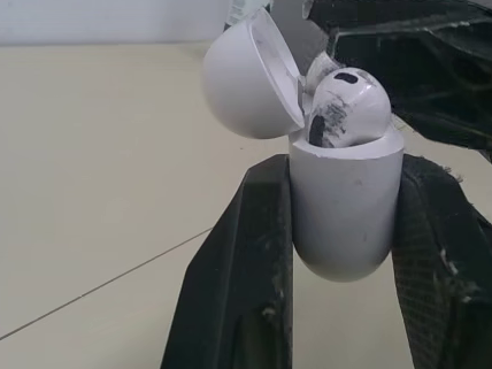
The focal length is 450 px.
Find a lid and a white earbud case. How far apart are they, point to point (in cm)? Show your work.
Lid: at (247, 79), depth ≈ 7.3 cm
White earbud case: at (345, 201), depth ≈ 7.4 cm
Difference in the image plane ≈ 2.5 cm
Depth difference = 7.4 - 7.3 = 0.1 cm
Straight-line distance = sqrt(difference in the image plane^2 + depth difference^2) = sqrt(2.5^2 + 0.1^2) = 2.5 cm
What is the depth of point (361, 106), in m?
0.07
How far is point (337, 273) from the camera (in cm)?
8.2
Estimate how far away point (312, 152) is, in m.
0.07
